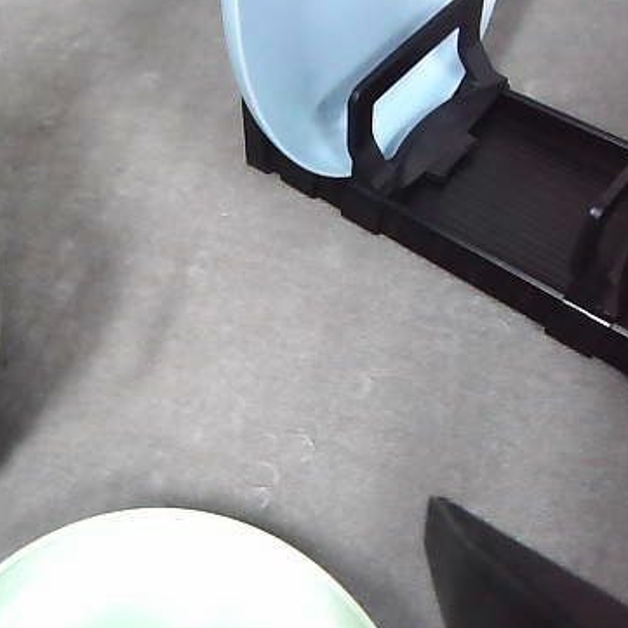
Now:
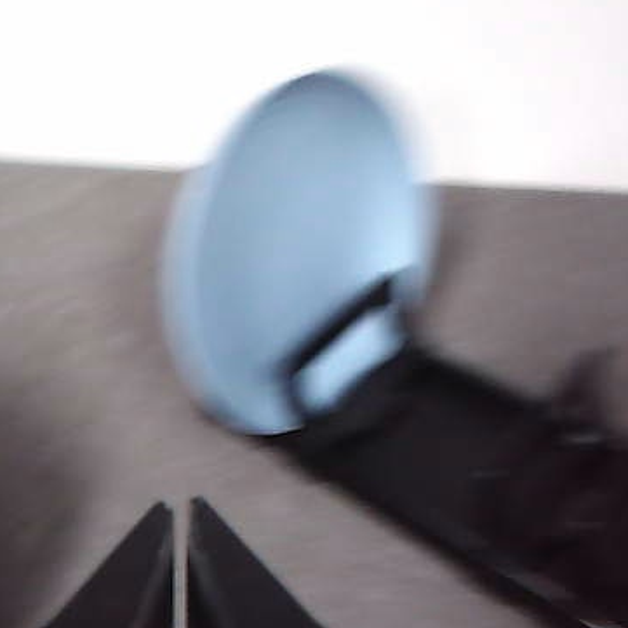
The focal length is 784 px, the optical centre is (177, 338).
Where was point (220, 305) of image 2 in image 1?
[285, 14]
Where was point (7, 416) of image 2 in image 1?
[24, 163]
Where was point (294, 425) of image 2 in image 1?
[353, 170]
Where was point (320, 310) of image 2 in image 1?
[391, 33]
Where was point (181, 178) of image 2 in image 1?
out of view
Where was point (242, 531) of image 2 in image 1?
[294, 283]
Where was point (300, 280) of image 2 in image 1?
out of view
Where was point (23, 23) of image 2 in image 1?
out of view
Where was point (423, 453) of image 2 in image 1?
[497, 200]
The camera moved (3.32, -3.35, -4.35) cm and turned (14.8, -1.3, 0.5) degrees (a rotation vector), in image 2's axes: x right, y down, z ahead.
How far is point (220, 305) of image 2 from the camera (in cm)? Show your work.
Same point in image 1: (285, 14)
Lens distortion: small
Corrected for the turn = (285, 14) rotated by (-14.8, 1.3, -0.5) degrees = (294, 231)
Parallax in x = 294 - 220 = 74 px
Pixels from centre = 294 - 177 = 117 px
Depth = (focal length * move right - pixels from centre * move ahead) / parallax = (784 * 3.32 - 117 * (-4.35)) / 74 = (2602.88 - (-508.95)) / 74 = 3111.83 / 74 = 42.1 cm
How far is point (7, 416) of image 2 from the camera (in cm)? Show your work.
Same point in image 1: (24, 163)
Lens distortion: small
Corrected for the turn = (24, 163) rotated by (-14.8, 1.3, -0.5) degrees = (45, 370)
Parallax in y = 370 - 416 = -46 px
Pixels from centre = 370 - 338 = 32 px
Depth = (focal length * move down - pixels from centre * move ahead) / parallax = (784 * (-3.35) - 32 * (-4.35)) / (-46) = (-2626.4 - (-139.2)) / (-46) = -2487.2 / (-46) = 54.1 cm
